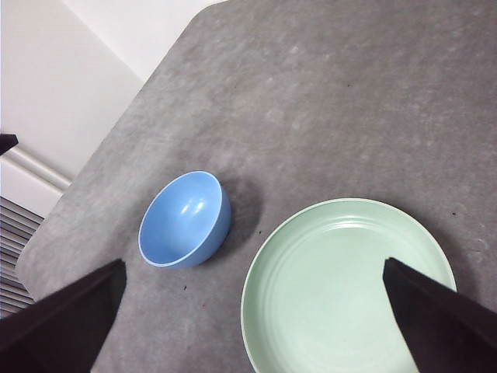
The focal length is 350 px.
Which way must you shift to be aligned with the blue bowl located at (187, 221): left or right? left
Approach-axis distance from fingertips to the plate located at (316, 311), please. In m, please. 0.171 m
Where is the plate vertically relative to where my hand is pointing, in the wrist camera image? In m, please. down 0.166 m
Which way should I jog the tool to line it up with the plate, left or right? right
Along the approach direction, how far must the gripper still advance to reach the blue bowl? In m, please. 0.346 m
